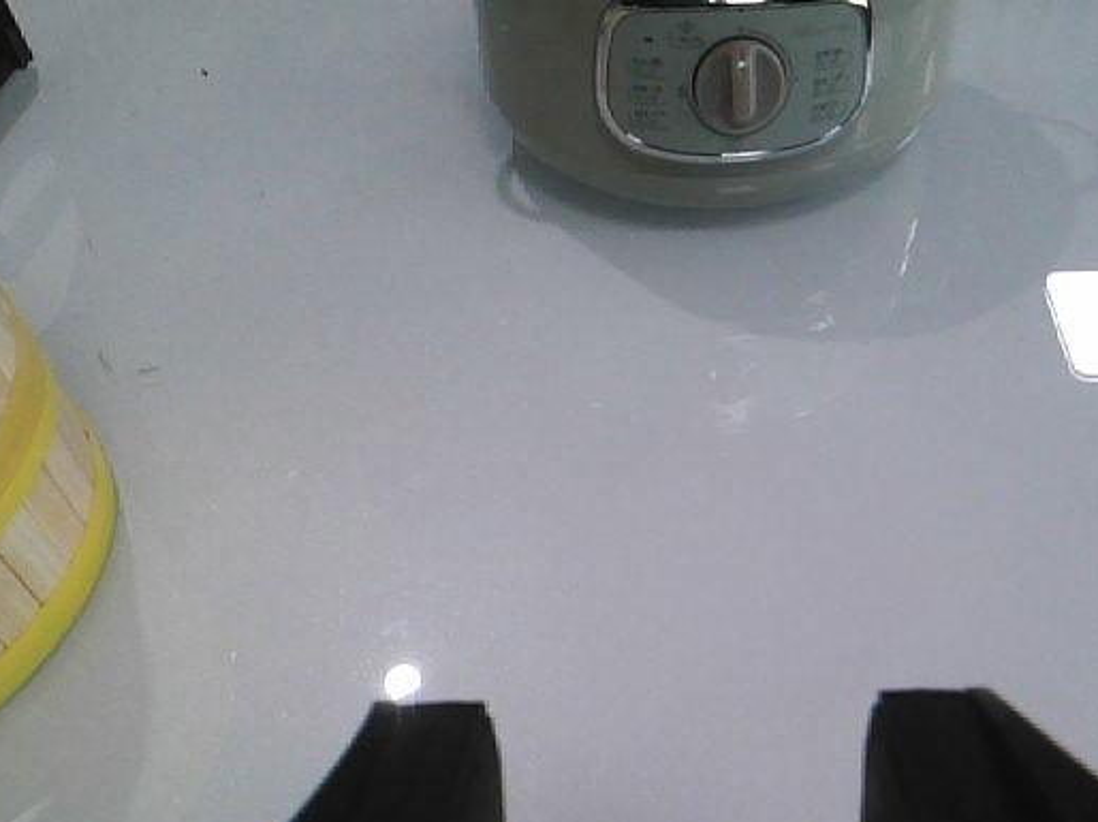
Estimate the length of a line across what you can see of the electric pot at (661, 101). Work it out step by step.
True size ≈ 21.9 cm
Edge pixels: (496, 103), (930, 103)
Size in the image = 930 - 496 = 434 px
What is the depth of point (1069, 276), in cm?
51.6
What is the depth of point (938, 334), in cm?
48.9
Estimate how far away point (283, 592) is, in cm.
39.9
